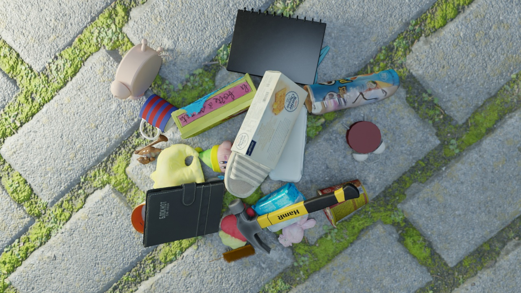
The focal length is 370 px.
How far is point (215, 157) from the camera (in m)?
0.952
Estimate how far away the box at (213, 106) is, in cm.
95.4
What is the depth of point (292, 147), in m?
0.956
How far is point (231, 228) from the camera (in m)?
0.998
